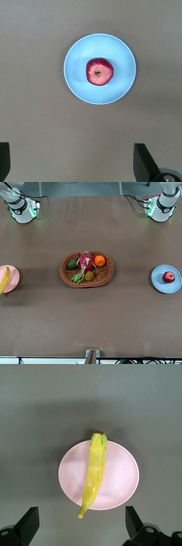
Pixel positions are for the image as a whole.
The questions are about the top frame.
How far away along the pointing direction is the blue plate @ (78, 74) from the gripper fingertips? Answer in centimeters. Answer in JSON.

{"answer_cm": 44.8}

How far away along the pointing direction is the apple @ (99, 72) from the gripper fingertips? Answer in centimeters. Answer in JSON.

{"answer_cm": 36.8}

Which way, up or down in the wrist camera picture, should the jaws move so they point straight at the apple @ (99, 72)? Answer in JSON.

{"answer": "up"}

